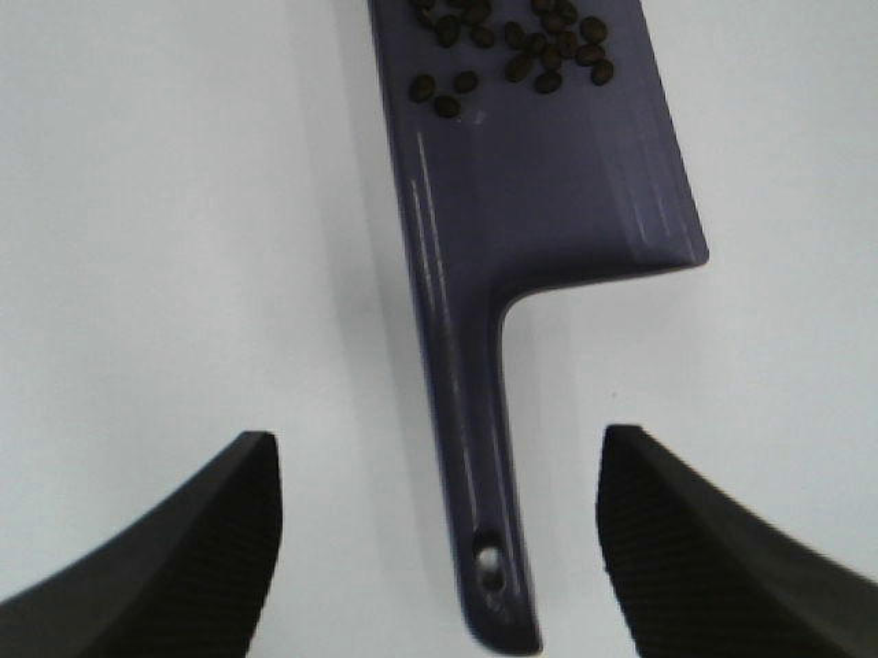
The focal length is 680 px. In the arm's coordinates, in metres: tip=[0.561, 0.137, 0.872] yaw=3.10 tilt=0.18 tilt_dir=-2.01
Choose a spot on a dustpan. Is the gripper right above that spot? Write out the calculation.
Dustpan: pixel (531, 191)
Going straight down, the gripper lands at: (401, 299)
Error right in the picture: about 0.052 m
Error up in the picture: about 0.045 m
Picture right, in the arm's axes = (cos(yaw), sin(yaw)) = (cos(3.10), sin(3.10)) = (-0.999, 0.042)
Picture up, in the arm's axes = (-sin(yaw), cos(yaw)) = (-0.042, -0.999)
Move = error right * picture right + error up * picture up = 0.052 * (-0.999, 0.042) + 0.045 * (-0.042, -0.999) = (-0.054, -0.043) m
Target = tip + move = (0.561, 0.137) + (-0.054, -0.043) = (0.507, 0.094) m
Length of the move = sqrt((-0.054)^2 + (-0.043)^2) = 0.069 m
Lined up (within 0.02 m)? 0.069 >= 0.02, so no
